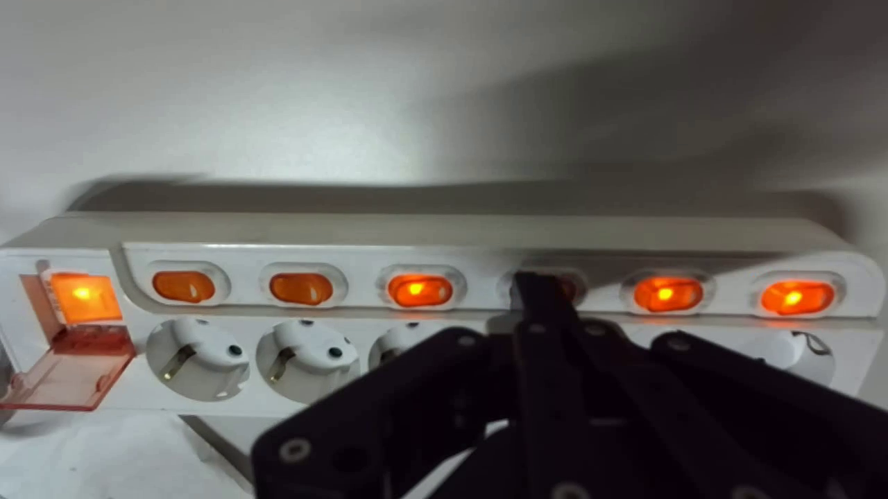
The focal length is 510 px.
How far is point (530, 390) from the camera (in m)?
0.10
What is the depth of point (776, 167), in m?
0.19
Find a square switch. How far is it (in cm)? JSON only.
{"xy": [84, 298], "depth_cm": 18.7}
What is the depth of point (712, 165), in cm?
18.8
